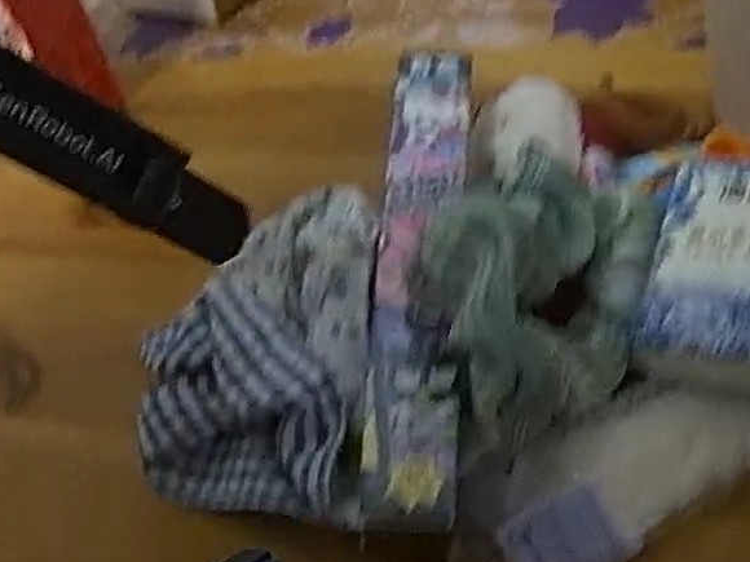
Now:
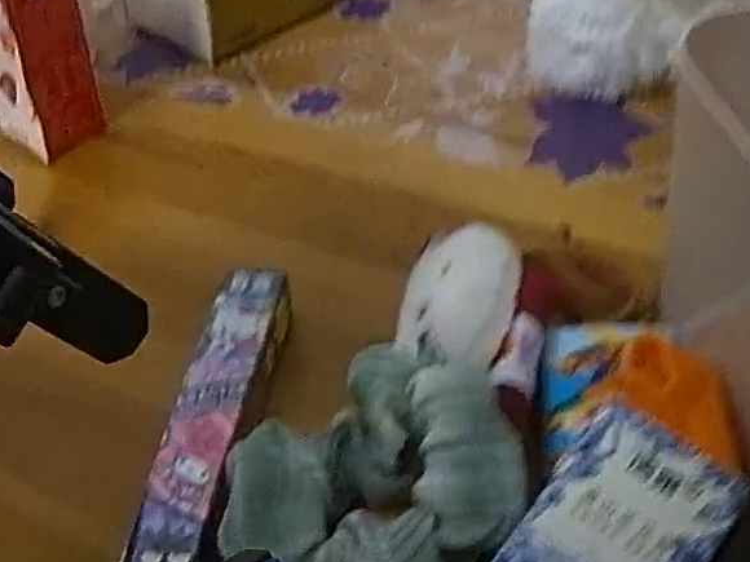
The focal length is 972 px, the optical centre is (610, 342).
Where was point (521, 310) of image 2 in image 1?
[589, 144]
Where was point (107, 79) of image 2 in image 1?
[117, 62]
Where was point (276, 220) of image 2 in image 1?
[319, 139]
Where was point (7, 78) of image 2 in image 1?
hidden
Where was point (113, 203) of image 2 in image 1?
hidden
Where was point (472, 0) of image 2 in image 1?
out of view
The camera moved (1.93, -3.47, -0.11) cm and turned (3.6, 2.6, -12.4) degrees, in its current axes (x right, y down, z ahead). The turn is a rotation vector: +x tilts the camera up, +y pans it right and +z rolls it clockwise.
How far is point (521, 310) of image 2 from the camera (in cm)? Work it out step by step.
In image 1: (589, 144)
Lens distortion: small
Corrected for the turn = (589, 144) rotated by (-3.6, -2.6, 12.4) degrees = (582, 202)
Disparity in y = 202 − 310 = -108 px
Pixels from centre = 202 − 342 = -140 px
Depth = (focal length × move down − pixels from centre × move ahead) / disparity = (972 × (-3.47) − (-140) × (-0.11)) / (-108) = (-3372.84 − 15.4) / (-108) = -3388.24 / (-108) = 31.4 cm
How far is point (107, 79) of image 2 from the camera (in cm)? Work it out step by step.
In image 1: (117, 62)
Lens distortion: too large to triangulate
Estimated depth ≈ 45.1 cm
